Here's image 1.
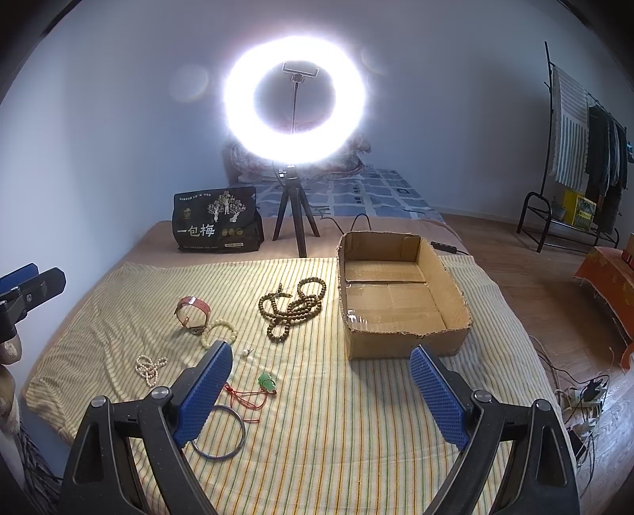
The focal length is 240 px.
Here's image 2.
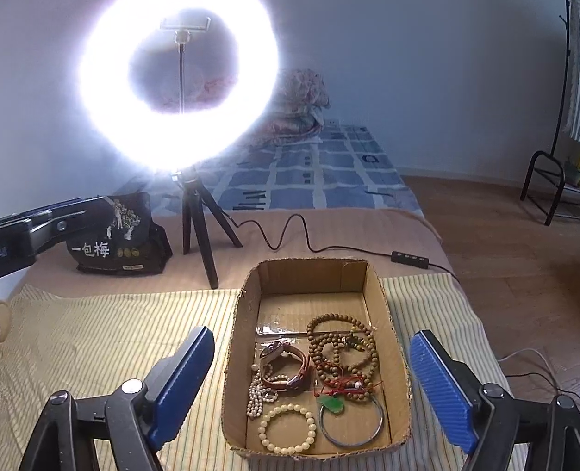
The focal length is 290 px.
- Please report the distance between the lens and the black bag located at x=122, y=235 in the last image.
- 46.1 cm from the camera.
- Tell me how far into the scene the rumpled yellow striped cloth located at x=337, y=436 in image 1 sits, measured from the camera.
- About 21.8 cm from the camera.
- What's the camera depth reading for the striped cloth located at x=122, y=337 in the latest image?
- 36.0 cm from the camera.
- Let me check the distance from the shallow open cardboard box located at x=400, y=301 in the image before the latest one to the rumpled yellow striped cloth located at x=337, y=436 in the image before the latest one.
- They're about 24.2 cm apart.
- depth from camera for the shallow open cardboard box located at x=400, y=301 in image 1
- The camera is 38.8 cm from the shallow open cardboard box located at x=400, y=301 in image 1.
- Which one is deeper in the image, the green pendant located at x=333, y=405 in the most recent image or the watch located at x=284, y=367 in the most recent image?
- The watch is more distant.
